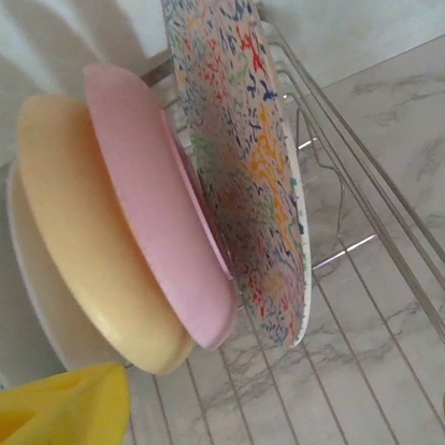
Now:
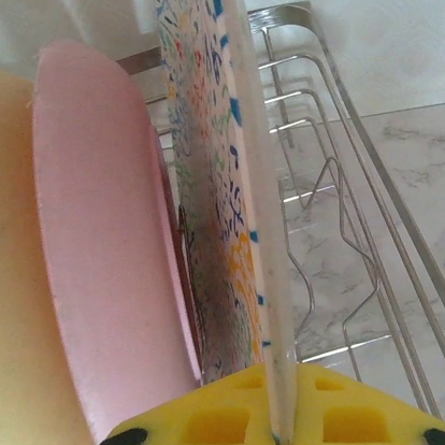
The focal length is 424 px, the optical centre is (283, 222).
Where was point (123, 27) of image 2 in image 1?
[133, 56]
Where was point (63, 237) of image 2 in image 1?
[115, 158]
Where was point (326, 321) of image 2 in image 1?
[331, 243]
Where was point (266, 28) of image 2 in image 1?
hidden
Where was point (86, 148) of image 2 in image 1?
[119, 113]
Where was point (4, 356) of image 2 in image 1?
[96, 239]
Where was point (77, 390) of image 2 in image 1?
[139, 243]
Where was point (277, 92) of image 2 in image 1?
hidden
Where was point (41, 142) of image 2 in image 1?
[93, 112]
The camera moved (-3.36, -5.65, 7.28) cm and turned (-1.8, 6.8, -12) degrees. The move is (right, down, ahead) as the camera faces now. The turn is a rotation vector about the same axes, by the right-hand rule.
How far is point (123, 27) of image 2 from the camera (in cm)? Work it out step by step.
Same point in image 1: (133, 56)
Lens distortion: small
Without the rotation = (133, 56) rotated by (1.8, -6.8, 12) degrees = (114, -2)
Shift in y = -2 - 27 = -29 px
Pixels from centre = -2 - 222 = -224 px
Depth = (focal length * move down - pixels from centre * move ahead) / shift = (424 * (-5.65) - (-224) * 7.28) / (-29) = (-2395.6 - (-1630.72)) / (-29) = -764.88 / (-29) = 26.4 cm
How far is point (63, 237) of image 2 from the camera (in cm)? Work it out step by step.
Same point in image 1: (115, 158)
Lens distortion: small
Without the rotation = (115, 158) rotated by (1.8, -6.8, 12) degrees = (73, 99)
Shift in y = 99 - 237 = -138 px
Pixels from centre = 99 - 222 = -123 px
Depth = (focal length * move down - pixels from centre * move ahead) / shift = (424 * (-5.65) - (-123) * 7.28) / (-138) = (-2395.6 - (-895.44)) / (-138) = -1500.16 / (-138) = 10.9 cm
